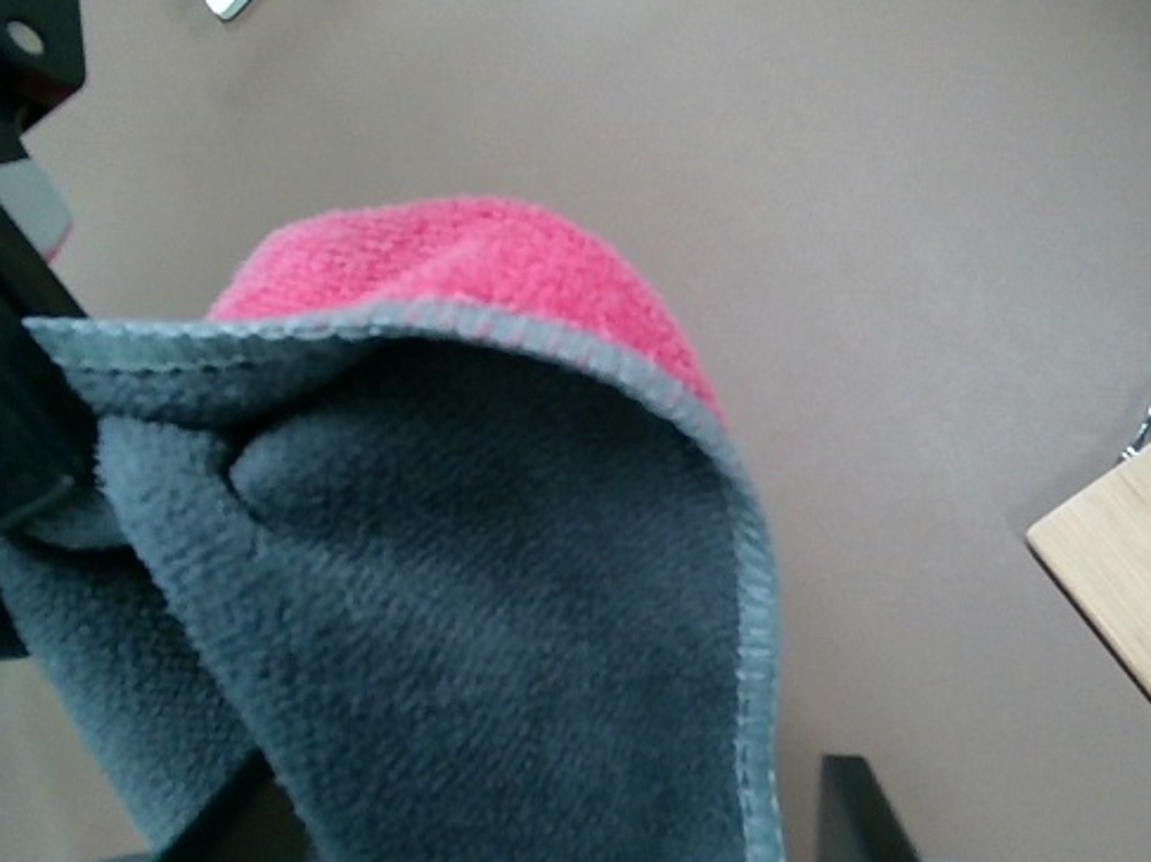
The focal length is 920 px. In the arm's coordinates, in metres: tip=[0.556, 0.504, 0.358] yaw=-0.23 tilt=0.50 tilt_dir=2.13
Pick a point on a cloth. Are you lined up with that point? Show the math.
Cloth: at (508, 579)
Spot straight below the gripper: (570, 775)
Offset right in the image ~ 0.007 m, ignoring height (the point only appears left of the landing spot because of the viewpoint)
Offset up in the image ~ 0.032 m
Image right, in the arm's axes = (cos(yaw), sin(yaw)) = (cos(-0.23), sin(-0.23)) = (0.974, -0.228)
Image up, in the arm's axes = (-sin(yaw), cos(yaw)) = (0.228, 0.974)
Move = offset right * image right + offset up * image up = 0.007 * (0.974, -0.228) + 0.032 * (0.228, 0.974) = (0.014, 0.030) m
Goal = tip + move = (0.556, 0.504) + (0.014, 0.030) = (0.570, 0.534) m
Length of the move = sqrt(0.014**2 + 0.030**2) = 0.033 m
Lined up (within 0.02 m)? 0.033 >= 0.02, so no
